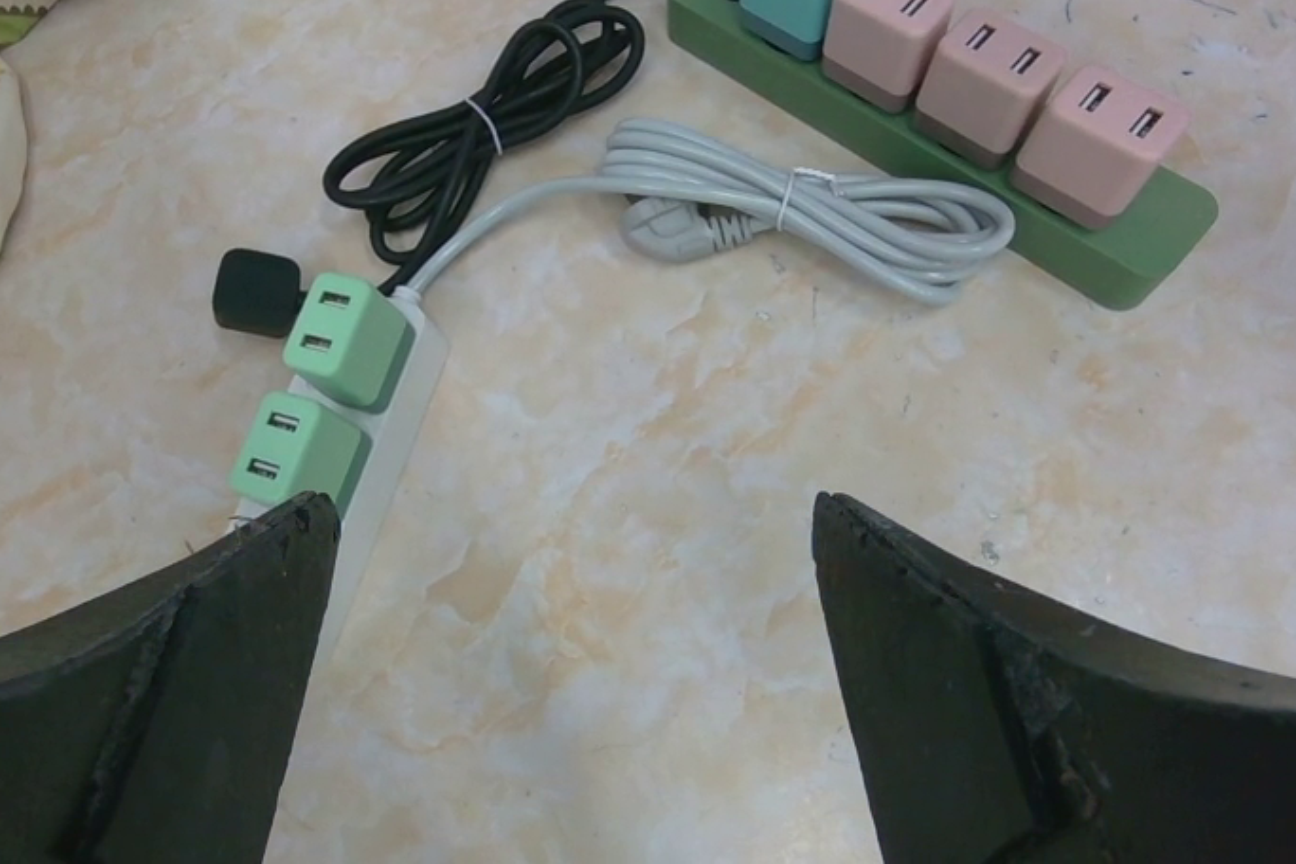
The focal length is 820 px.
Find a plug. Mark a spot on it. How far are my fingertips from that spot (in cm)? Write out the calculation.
Where the fingertips would meet: at (572, 515), depth ≈ 14.9 cm
Plug: at (1109, 129), depth ≈ 26.9 cm
Ahead = object depth - fingertip depth = 26.9 - 14.9 = 12.0 cm
Right of the fingertips ≈ 17.9 cm
Down from the fingertips ≈ -11.2 cm
Distance = √(ahead² + right² + down²) = √(12.0² + 17.9² + (-11.2)²) = 24.3 cm
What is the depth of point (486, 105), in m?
0.379
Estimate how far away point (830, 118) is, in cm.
36.2
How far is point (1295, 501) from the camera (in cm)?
29.4
